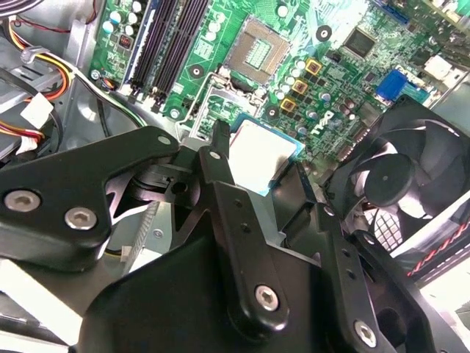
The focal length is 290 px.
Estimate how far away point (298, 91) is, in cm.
24.4
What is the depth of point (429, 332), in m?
0.083
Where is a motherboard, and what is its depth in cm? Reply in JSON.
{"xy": [313, 68], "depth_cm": 23.8}
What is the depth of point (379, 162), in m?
0.195
